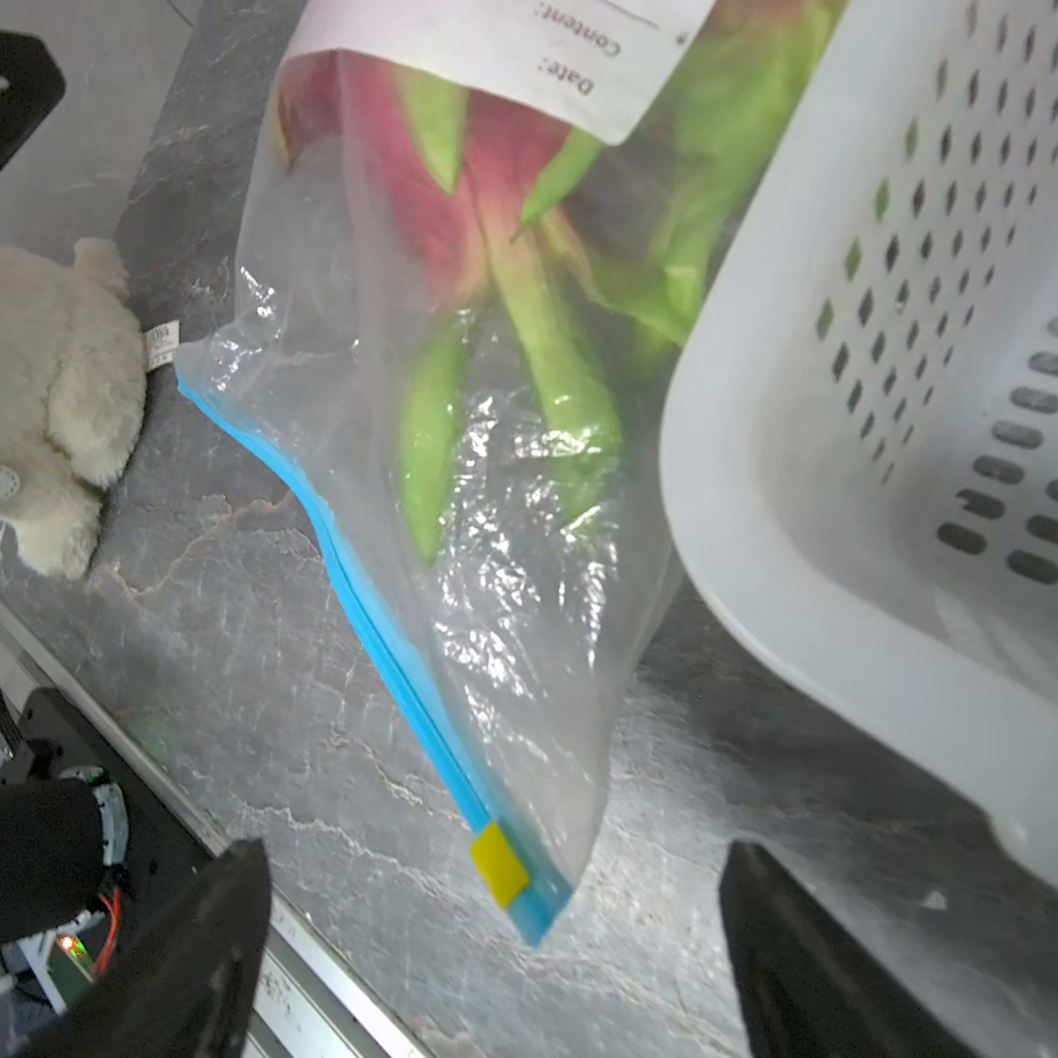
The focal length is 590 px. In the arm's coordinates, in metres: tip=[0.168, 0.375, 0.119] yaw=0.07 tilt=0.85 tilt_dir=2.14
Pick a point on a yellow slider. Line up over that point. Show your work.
Yellow slider: at (500, 865)
Where the gripper would land: (668, 786)
Error right in the picture ≈ -0.019 m
Error up in the picture ≈ -0.009 m
Picture right, in the arm's axes = (cos(yaw), sin(yaw)) = (cos(0.07), sin(0.07)) = (0.998, 0.070)
Picture up, in the arm's axes = (-sin(yaw), cos(yaw)) = (-0.070, 0.998)
Move = error right · picture right + error up · picture up = -0.019 · (0.998, 0.070) + (-0.009) · (-0.070, 0.998) = (-0.018, -0.010) m
Target = tip + move = (0.168, 0.375) + (-0.018, -0.010) = (0.150, 0.365) m
Length of the move = √((-0.018)² + (-0.010)²) = 0.021 m
Already lined up (within 0.02 m)? 0.021 ≥ 0.02, so no
